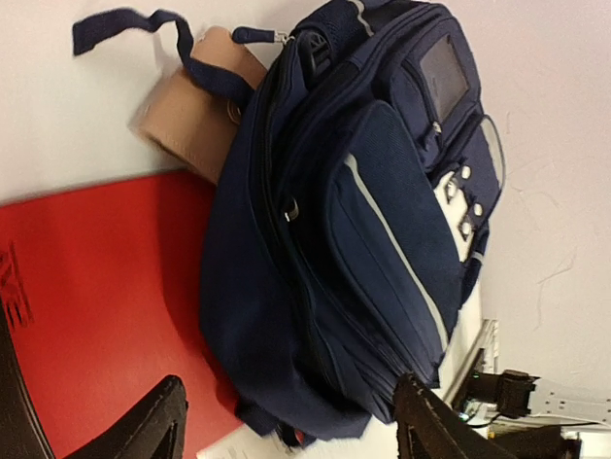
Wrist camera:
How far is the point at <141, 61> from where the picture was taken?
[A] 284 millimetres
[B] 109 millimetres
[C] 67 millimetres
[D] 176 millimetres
[D]
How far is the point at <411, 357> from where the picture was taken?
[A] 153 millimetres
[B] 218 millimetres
[B]
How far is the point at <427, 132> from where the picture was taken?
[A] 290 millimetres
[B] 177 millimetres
[A]
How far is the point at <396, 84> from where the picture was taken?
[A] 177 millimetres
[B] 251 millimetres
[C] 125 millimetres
[B]
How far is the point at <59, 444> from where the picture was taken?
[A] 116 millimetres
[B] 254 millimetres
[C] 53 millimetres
[A]
